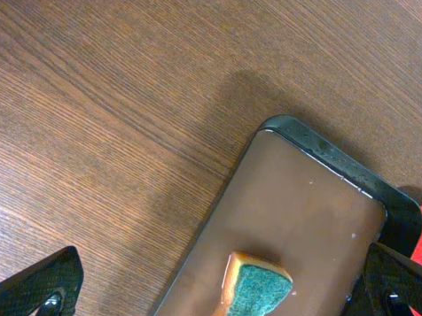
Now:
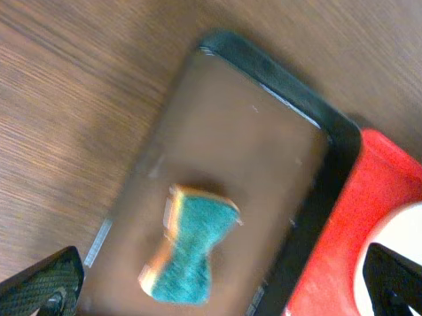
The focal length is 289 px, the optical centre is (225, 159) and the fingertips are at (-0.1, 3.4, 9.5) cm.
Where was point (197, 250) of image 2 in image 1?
out of view
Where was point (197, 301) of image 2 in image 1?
out of view
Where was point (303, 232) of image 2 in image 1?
[359, 307]
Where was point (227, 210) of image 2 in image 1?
[282, 281]
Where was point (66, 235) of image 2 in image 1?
[133, 292]
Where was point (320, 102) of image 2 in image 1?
[376, 179]
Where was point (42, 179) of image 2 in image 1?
[118, 238]
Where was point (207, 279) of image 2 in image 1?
out of view
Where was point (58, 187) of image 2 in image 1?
[130, 247]
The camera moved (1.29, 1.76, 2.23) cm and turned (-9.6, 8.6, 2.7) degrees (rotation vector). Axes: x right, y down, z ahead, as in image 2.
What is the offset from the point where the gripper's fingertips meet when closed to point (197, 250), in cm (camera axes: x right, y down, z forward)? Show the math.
Match in image 1: out of view, so can't triangulate
Depth by eye ≈ 23.8 cm
Right of the camera = (x − centre x) × depth / focal length = (197 − 225) × 23.8 / 289 = -2.3 cm
Down from the camera = (y − centre y) × depth / focal length = (250 − 159) × 23.8 / 289 = 7.5 cm
From the fingertips = (right, down, depth) − fingertips = (-2.3, 7.5, 23.8) − (-0.1, 3.4, 9.5) = (-2.2, 4.1, 14.3) cm
Between the fingers? no
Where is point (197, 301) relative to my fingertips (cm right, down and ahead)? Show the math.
Match in image 1: out of view, so can't triangulate
Depth by eye ≈ 23.9 cm
Right of the camera ≈ -2.3 cm
Down from the camera ≈ 11.9 cm
From the fingertips = (right, down, depth) − fingertips = (-2.3, 11.9, 23.9) − (-0.1, 3.4, 9.5) = (-2.2, 8.5, 14.4) cm
Between the fingers? no
